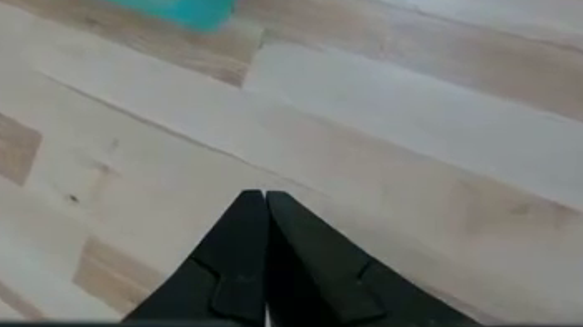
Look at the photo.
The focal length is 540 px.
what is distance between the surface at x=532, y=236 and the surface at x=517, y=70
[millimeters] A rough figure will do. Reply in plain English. Around 90 mm.
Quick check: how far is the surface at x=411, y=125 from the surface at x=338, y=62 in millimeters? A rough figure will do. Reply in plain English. 59 mm or so.
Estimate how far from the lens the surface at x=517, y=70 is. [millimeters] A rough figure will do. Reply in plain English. Somewhere near 315 mm.
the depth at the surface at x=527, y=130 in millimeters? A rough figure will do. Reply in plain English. It's about 313 mm away.
